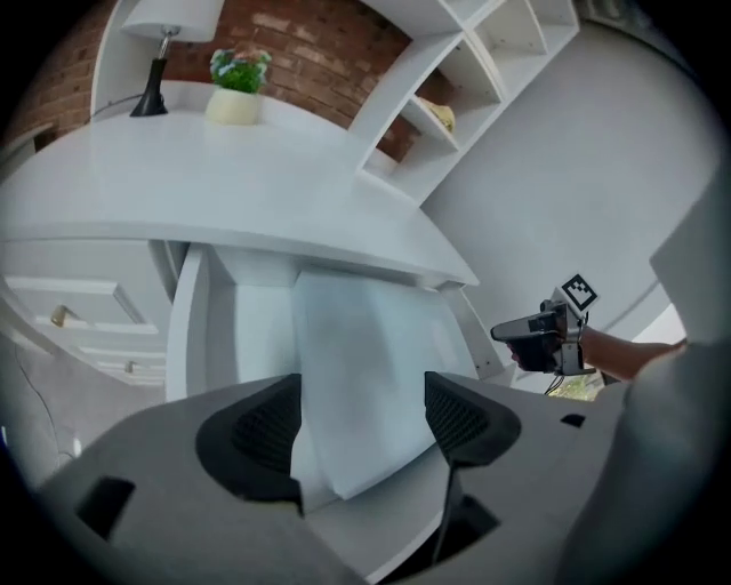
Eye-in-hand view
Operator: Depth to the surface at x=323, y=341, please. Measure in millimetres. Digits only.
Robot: 173
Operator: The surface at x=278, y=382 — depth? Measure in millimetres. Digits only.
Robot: 67
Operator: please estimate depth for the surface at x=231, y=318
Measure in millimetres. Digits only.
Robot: 176
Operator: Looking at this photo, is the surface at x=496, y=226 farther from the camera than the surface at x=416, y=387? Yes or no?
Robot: yes
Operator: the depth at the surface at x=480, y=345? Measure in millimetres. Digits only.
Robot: 395
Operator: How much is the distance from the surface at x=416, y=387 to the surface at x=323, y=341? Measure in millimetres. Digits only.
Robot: 134
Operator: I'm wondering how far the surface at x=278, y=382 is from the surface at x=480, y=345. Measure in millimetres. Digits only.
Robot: 483
